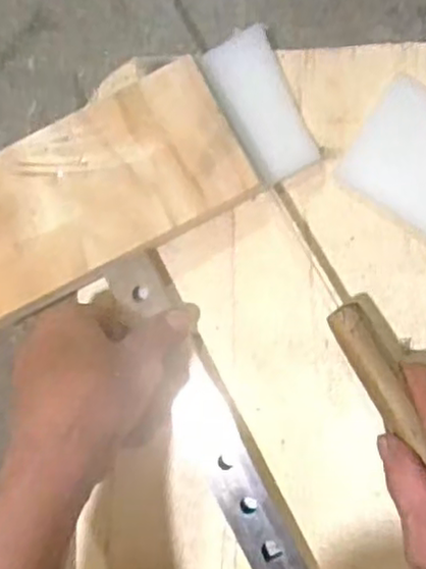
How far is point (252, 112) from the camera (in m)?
0.426
